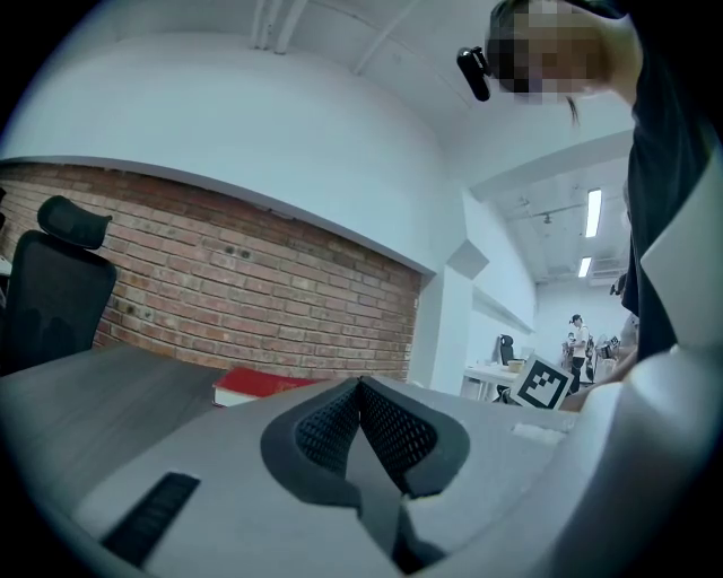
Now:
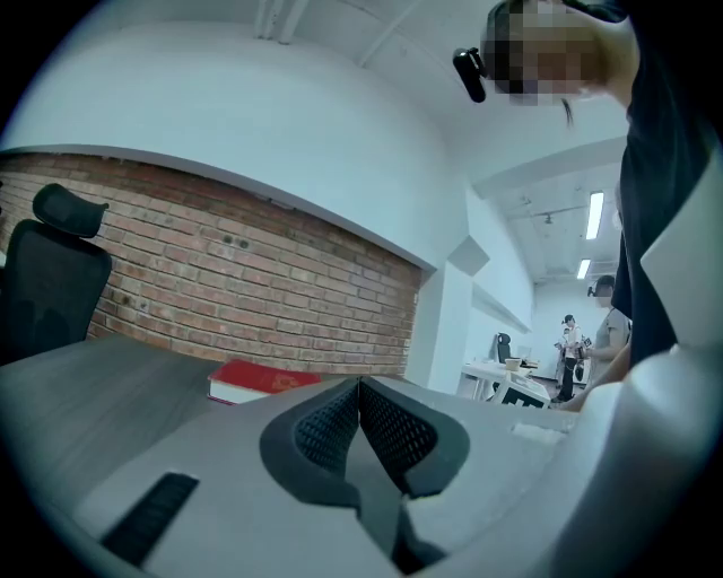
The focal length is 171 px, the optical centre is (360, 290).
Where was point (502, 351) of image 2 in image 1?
[505, 353]
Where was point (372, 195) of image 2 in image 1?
[369, 203]
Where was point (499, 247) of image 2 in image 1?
[499, 249]
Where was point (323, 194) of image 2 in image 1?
[321, 204]
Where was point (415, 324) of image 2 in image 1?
[415, 329]
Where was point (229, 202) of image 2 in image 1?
[230, 213]
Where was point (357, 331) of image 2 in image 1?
[358, 337]
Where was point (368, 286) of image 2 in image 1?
[368, 292]
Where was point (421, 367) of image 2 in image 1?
[423, 371]
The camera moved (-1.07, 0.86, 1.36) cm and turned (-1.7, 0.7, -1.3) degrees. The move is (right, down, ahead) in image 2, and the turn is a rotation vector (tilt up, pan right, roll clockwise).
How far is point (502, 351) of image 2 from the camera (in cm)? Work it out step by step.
Same point in image 1: (505, 353)
Lens distortion: too large to triangulate
Depth ≈ 191.2 cm
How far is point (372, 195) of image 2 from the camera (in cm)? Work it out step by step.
Same point in image 1: (369, 203)
Lens distortion: small
Corrected for the turn = (369, 203) rotated by (1.7, -0.7, 1.3) degrees = (369, 197)
Disparity in x = 369 − 372 = -3 px, too small to triangulate
Depth ≈ 82.8 cm
